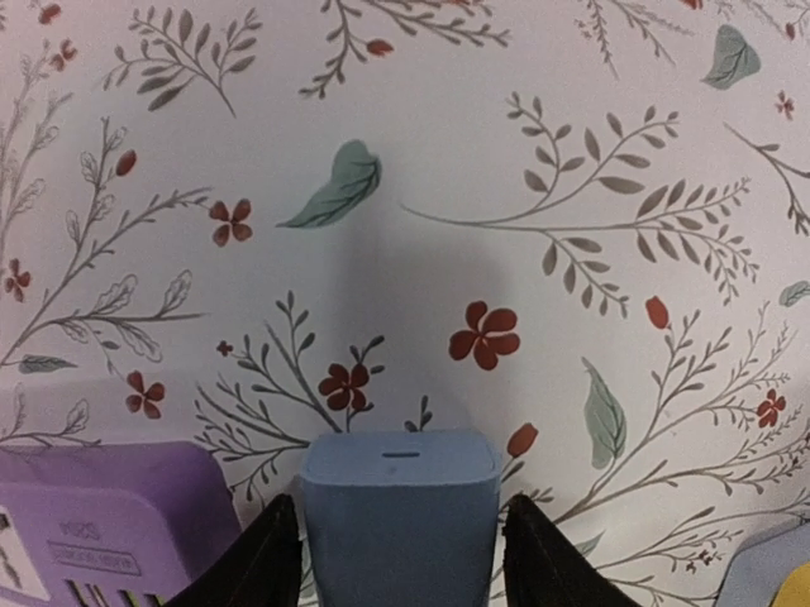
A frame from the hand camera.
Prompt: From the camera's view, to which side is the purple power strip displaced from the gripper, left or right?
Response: left

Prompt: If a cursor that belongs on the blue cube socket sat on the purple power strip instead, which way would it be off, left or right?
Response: left

